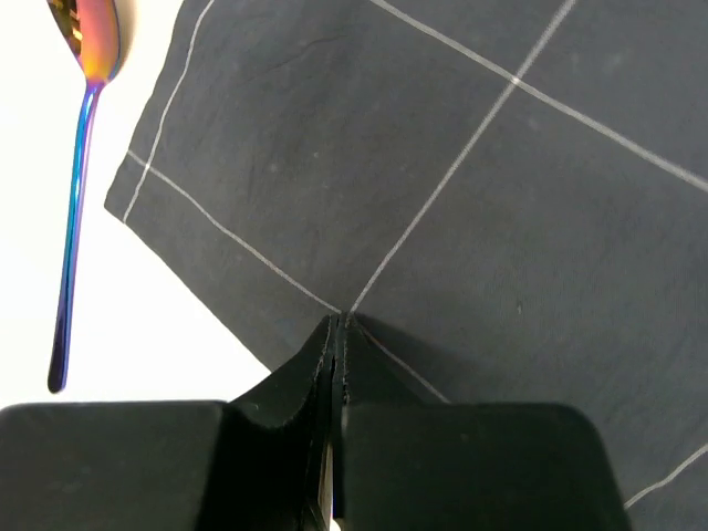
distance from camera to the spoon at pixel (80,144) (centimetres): 18.4
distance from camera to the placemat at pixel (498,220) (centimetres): 12.1
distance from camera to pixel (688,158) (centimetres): 10.1
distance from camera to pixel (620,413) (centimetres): 11.5
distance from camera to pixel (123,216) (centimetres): 18.0
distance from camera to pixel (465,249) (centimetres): 12.6
